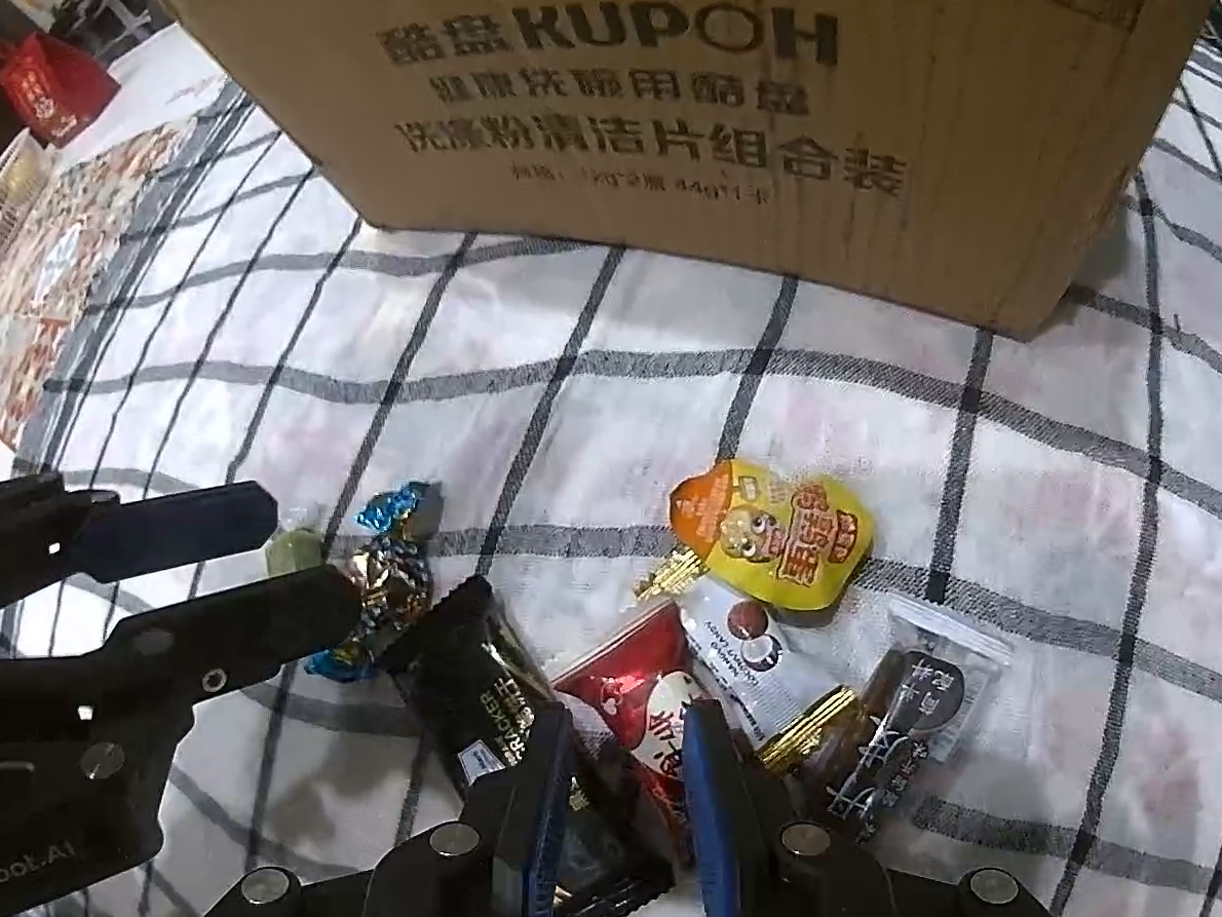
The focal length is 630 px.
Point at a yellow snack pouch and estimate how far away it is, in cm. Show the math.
Position in the image: (780, 539)
Edges: (669, 516), (864, 553)
Apparent size = sqrt((864 - 669)^2 + (553 - 516)^2) = 198 px
True size ≈ 4.7 cm
Distance = focal length * true size / apparent size = 630 * 4.7 / 198 = 15.0 cm
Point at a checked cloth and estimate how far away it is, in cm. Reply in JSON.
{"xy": [1169, 493], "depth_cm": 13.1}
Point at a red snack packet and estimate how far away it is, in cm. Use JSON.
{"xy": [638, 683], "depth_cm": 13.9}
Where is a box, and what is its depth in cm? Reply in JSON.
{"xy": [866, 66], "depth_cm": 8.3}
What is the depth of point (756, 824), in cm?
8.6
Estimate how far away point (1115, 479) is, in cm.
13.6
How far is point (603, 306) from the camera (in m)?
0.181
